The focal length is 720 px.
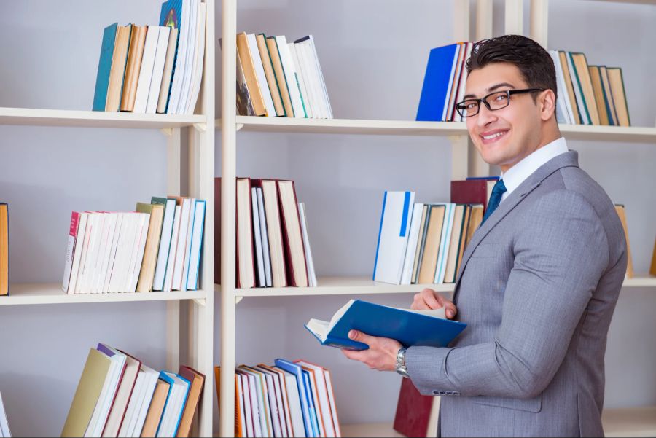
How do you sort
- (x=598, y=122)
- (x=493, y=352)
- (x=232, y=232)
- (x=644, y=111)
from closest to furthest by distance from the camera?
(x=493, y=352) → (x=232, y=232) → (x=598, y=122) → (x=644, y=111)

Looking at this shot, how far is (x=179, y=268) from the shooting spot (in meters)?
2.01

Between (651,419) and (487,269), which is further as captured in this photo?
(651,419)

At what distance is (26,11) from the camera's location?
2242mm

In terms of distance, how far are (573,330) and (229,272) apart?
1004 mm

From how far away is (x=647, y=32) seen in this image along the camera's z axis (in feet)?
9.30

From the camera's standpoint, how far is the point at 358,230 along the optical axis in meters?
2.58

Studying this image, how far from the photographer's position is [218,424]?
2379mm

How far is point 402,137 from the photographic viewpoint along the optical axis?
2.61 metres

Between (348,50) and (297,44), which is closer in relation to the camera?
(297,44)

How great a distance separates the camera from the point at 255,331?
2.50 m

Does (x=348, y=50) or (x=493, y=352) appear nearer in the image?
(x=493, y=352)

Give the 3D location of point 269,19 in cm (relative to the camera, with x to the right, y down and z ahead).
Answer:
(-20, -68, 247)

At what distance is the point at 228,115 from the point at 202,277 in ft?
1.52

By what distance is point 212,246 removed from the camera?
6.64 ft

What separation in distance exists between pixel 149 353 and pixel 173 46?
1.02 m

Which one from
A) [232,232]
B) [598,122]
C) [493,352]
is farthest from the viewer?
[598,122]

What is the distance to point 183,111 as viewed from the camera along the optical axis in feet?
6.57

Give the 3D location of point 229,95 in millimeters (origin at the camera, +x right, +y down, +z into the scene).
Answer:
(-277, -345, 2023)

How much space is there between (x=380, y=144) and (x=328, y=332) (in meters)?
1.26

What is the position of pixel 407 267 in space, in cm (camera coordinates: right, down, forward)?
(24, 15, 219)

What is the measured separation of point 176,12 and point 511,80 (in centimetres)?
101

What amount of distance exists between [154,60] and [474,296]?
1.09 meters
